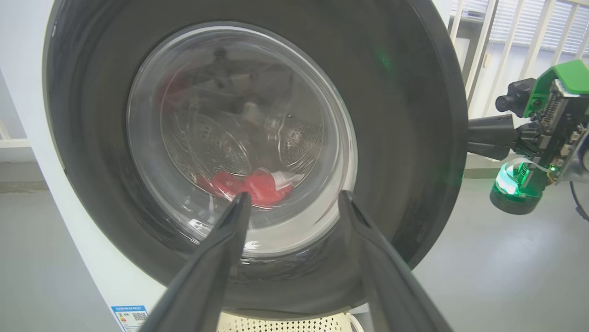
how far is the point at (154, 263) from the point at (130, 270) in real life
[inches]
3.6 in
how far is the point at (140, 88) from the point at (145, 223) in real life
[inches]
7.9 in
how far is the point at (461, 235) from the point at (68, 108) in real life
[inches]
47.6 in
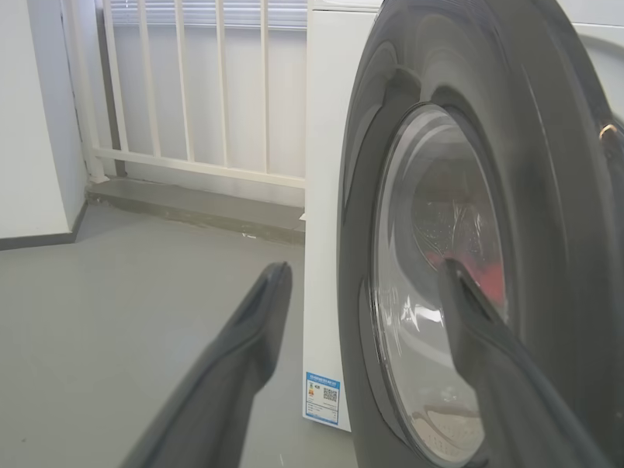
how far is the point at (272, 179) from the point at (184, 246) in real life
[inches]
17.5 in
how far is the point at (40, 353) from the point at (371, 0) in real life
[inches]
41.6 in
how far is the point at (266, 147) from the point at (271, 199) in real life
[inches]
10.8 in
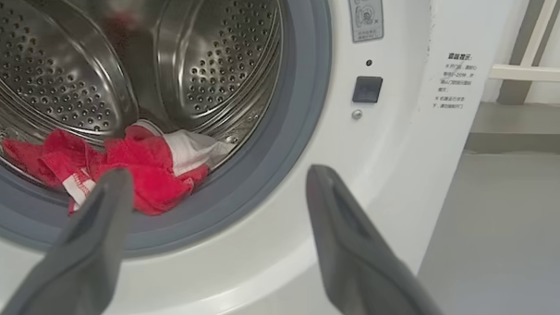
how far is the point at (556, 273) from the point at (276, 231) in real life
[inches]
32.9 in
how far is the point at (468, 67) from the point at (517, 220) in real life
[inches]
37.0 in
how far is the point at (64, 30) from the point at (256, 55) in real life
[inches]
11.3 in
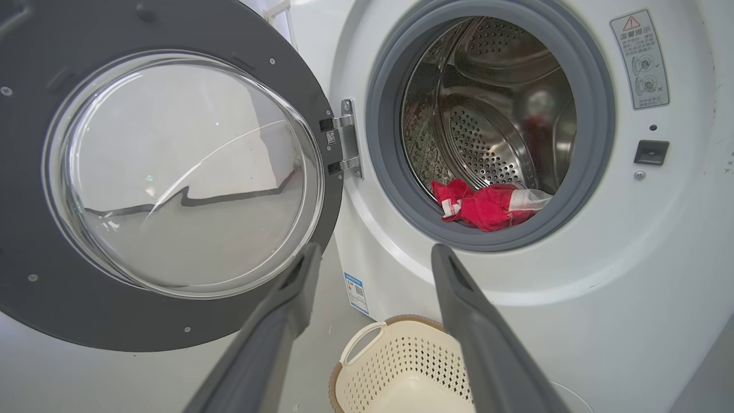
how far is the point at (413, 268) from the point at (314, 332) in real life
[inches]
14.4 in
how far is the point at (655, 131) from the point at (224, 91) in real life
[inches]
18.7 in
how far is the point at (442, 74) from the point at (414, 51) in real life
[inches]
14.2 in
